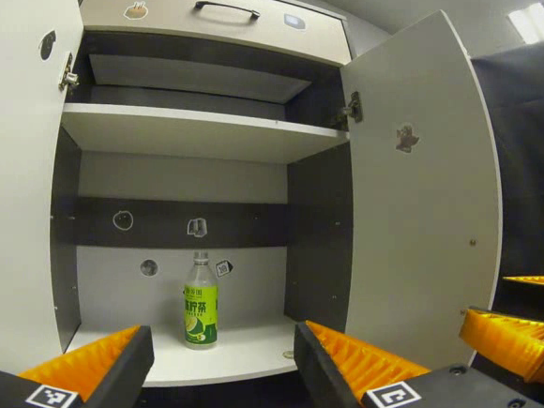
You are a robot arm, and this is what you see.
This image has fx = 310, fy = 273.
Query: Find the distance between the spot at column 352, row 322 and the spot at column 452, row 339. Measure in centimeters. Number only.
Result: 20.8
Query: Which one is more distant from the lens: the spot at column 368, row 334 or the spot at column 416, row 302?
Result: spot at column 368, row 334
Query: between the spot at column 452, row 339 and the spot at column 352, row 322 which is further from camera
Result: spot at column 352, row 322
Query: How far does the camera sit from the spot at column 176, row 168 in centimeters? Number only.
Result: 63.8
Query: the spot at column 174, row 196 or the spot at column 385, row 7 nearer to camera
Result: spot at column 174, row 196
Query: how far the spot at column 174, row 196 from the spot at column 176, row 168
Measure in centimeters. Number only.
Result: 7.2
Query: In three-dimensional space, how far apart are the spot at column 385, row 7 and the spot at column 416, row 302 in centimeters? Number only.
Result: 255.7
